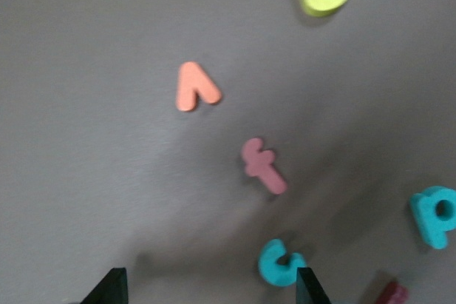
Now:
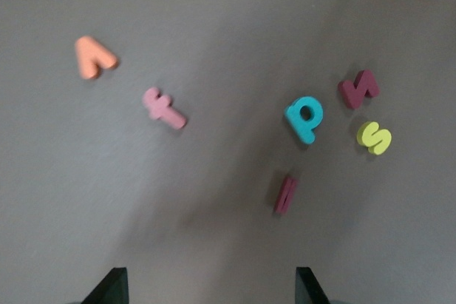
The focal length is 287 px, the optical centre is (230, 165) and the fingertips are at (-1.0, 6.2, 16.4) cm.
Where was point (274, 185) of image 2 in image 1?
[373, 289]
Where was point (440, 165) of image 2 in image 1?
out of view
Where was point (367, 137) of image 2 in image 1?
out of view
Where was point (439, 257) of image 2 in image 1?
out of view
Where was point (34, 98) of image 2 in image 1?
[114, 121]
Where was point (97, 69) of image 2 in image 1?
[196, 102]
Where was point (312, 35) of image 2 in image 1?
out of view
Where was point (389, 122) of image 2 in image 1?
out of view
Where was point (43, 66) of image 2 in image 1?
[135, 86]
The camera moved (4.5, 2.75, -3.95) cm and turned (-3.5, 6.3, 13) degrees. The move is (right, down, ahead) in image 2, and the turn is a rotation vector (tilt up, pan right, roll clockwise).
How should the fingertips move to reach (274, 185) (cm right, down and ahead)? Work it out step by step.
Same point in image 1: (373, 289)
Lens distortion: small
Corrected for the turn = (373, 289) rotated by (3.5, -6.3, -13) degrees = (354, 234)
Parallax in x = 354 - 274 = 80 px
Pixels from centre = 354 - 230 = 124 px
Depth = (focal length · move right - pixels from centre · move ahead) / parallax = (287 · 4.5 - 124 · (-3.95)) / 80 = (1291.5 - (-489.8)) / 80 = 1781.3 / 80 = 22.3 cm
Right of the camera = (x - centre x) · depth / focal length = (274 - 230) · 22.3 / 287 = 3.4 cm
Down from the camera = (y - centre y) · depth / focal length = (185 - 165) · 22.3 / 287 = 1.6 cm
From the fingertips = (right, down, depth) - fingertips = (3.4, 1.6, 22.3) - (-1.0, 6.2, 16.4) = (4.4, -4.6, 5.9) cm
Between the fingers? no
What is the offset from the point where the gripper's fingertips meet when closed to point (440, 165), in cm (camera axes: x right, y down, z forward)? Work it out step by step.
Same point in image 1: out of view, so can't triangulate
Estimated depth ≈ 23.1 cm
Right of the camera ≈ 17.1 cm
Down from the camera ≈ 0.0 cm
From the fingertips = (right, down, depth) - fingertips = (17.1, 0.0, 23.1) - (-1.0, 6.2, 16.4) = (18.1, -6.2, 6.7) cm
Between the fingers? no
